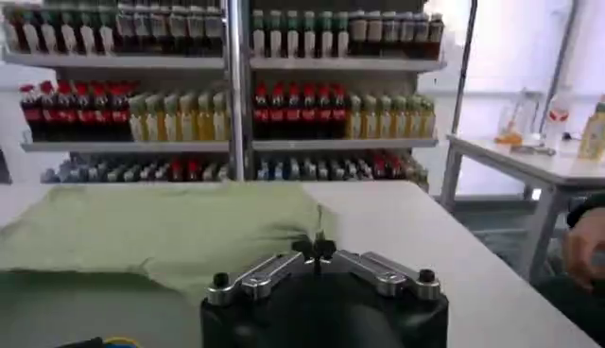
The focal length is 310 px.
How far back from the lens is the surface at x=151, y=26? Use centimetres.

Roughly 131cm from the viewpoint.

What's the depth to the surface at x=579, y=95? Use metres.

Around 2.08m.

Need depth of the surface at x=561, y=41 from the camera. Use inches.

Maybe 79in.

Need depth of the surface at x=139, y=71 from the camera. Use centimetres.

It's about 157cm away.

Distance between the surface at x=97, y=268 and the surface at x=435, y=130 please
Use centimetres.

Around 147cm.

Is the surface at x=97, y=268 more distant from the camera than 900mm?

no

